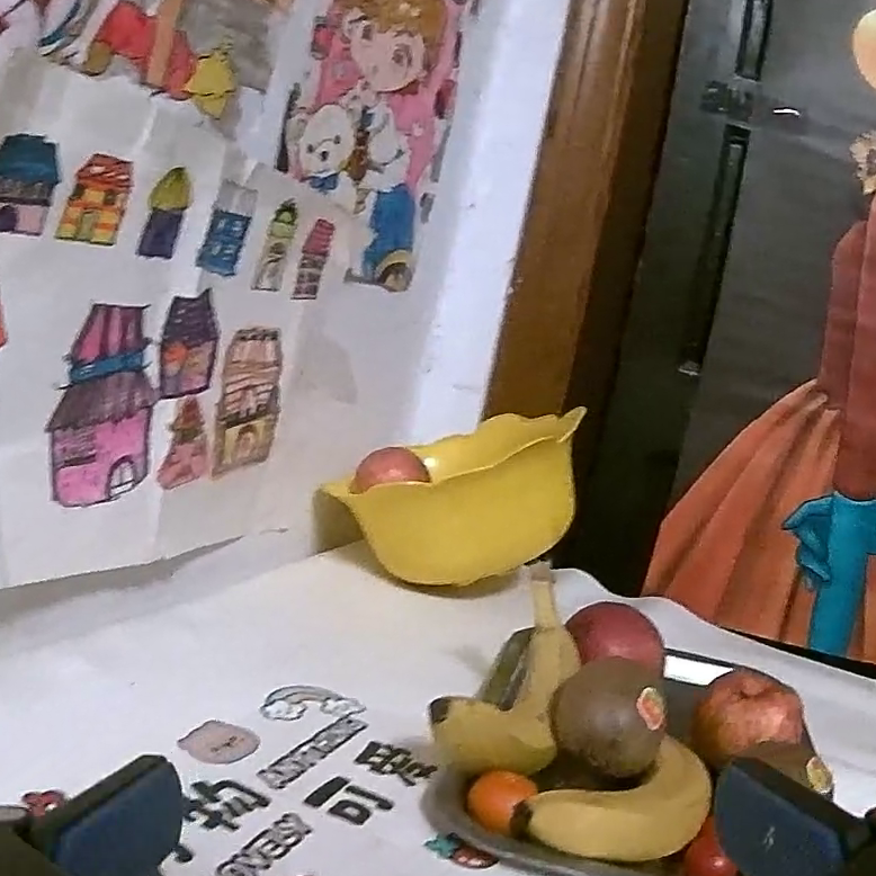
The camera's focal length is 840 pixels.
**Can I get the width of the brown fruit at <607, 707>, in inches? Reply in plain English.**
A grasp on the brown fruit at <607, 707> requires a jaw opening of about 2.2 inches.

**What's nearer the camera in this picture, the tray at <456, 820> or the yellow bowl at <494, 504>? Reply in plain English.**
Comparing how far the tray at <456, 820> and the yellow bowl at <494, 504> are from the camera, the nearer is the tray.

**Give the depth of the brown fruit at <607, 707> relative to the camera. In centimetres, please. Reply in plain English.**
The brown fruit at <607, 707> sits 39.4 centimetres from the camera.

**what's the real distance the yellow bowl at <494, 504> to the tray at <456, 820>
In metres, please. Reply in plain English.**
The direct distance between the yellow bowl at <494, 504> and the tray at <456, 820> works out to 0.314 metres.

